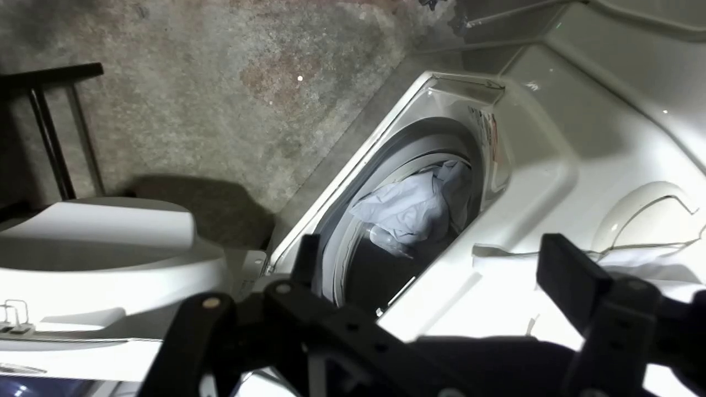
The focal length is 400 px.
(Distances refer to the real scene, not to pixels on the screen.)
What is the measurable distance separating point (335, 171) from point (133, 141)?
26.81 inches

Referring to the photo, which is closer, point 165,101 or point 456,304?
point 456,304

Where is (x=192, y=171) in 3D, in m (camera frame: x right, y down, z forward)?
(-0.522, -0.090, 1.289)

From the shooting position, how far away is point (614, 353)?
0.083 m

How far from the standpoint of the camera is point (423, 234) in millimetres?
1004

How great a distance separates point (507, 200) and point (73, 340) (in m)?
0.573

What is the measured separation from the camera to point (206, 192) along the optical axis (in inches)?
52.02

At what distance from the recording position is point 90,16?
1121 millimetres

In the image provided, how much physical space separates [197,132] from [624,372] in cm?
130.7

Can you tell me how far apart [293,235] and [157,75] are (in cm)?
64.4

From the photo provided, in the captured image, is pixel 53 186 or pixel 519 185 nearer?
pixel 519 185

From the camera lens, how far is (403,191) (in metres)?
0.973

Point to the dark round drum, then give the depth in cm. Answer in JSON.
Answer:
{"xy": [380, 272], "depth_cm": 105.9}

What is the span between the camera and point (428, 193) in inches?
38.49

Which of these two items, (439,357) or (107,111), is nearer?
(439,357)

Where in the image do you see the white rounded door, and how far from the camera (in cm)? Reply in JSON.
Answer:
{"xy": [111, 293], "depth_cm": 57.3}

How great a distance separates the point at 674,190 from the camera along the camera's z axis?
0.434 metres

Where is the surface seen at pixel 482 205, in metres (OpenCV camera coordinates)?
(0.163, 0.008, 0.522)

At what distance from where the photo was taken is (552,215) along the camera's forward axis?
0.462 meters
